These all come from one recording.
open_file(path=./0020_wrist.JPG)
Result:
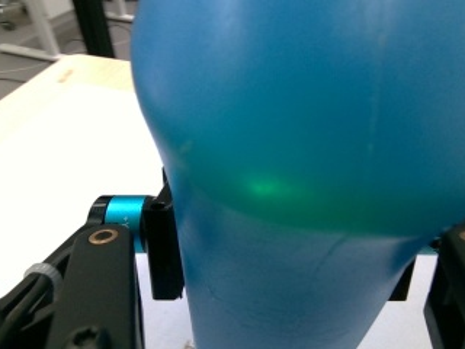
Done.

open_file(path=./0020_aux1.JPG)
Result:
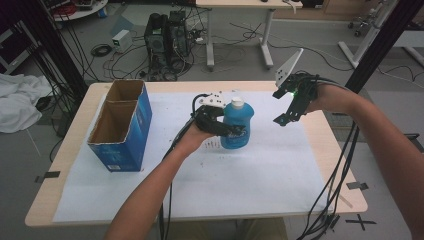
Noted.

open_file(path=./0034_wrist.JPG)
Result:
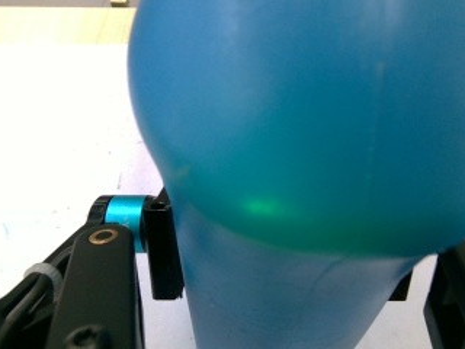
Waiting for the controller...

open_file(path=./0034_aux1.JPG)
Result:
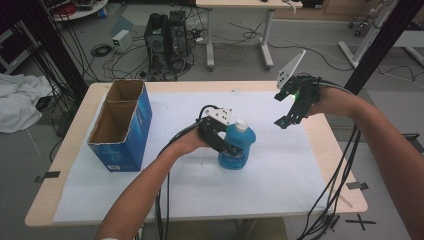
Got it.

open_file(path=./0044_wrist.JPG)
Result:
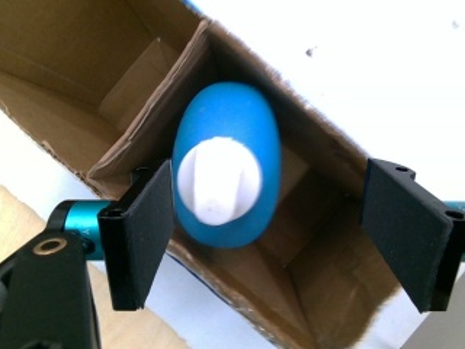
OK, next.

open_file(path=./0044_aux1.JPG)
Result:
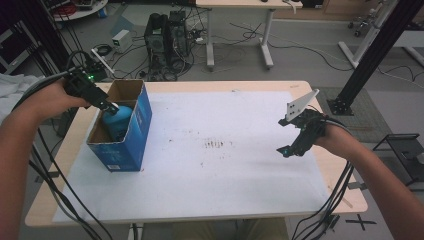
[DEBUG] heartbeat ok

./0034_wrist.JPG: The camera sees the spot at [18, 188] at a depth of 22.0 centimeters.
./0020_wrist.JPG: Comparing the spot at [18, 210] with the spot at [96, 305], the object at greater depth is the spot at [18, 210].
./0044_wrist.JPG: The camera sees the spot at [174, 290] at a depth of 31.5 centimeters.
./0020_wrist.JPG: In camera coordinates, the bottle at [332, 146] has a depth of 4.4 centimeters.
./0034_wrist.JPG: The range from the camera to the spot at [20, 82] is 28.7 centimeters.
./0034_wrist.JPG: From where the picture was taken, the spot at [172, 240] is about 8.8 centimeters away.
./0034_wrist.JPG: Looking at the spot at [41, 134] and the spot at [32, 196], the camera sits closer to the spot at [32, 196].
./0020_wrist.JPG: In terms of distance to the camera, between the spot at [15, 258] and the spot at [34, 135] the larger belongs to the spot at [34, 135].
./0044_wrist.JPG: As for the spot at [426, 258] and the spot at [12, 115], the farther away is the spot at [12, 115].
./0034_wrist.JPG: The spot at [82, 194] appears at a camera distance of 22.1 centimeters.
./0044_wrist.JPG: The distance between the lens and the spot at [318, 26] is 31.2 centimeters.
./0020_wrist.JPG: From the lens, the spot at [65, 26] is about 190.9 centimeters away.
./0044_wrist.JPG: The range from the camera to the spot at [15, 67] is 20.4 centimeters.
